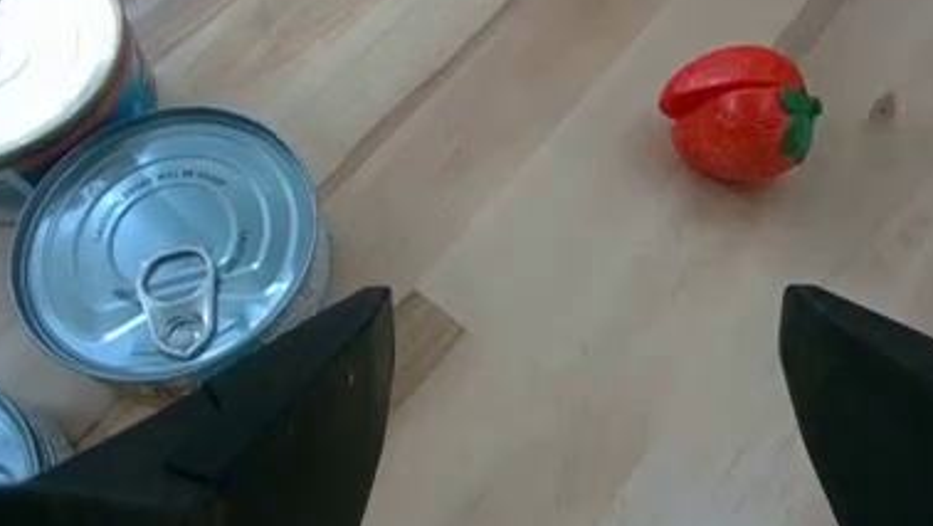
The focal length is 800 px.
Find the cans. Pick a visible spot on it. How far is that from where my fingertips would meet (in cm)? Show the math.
Where the fingertips would meet: at (594, 315), depth ≈ 11.0 cm
Cans: at (169, 248), depth ≈ 22.6 cm
Ahead = object depth − fingertip depth = 22.6 − 11.0 = 11.6 cm
Right of the fingertips ≈ -11.0 cm
Down from the fingertips ≈ 0.1 cm
Straight-line distance = √(ahead² + right² + down²) = √(11.6² + (-11.0)² + 0.1²) = 16.0 cm
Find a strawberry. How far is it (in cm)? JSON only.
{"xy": [739, 119], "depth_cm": 25.3}
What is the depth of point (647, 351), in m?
0.251
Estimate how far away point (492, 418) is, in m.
0.239
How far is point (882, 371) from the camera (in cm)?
8.1
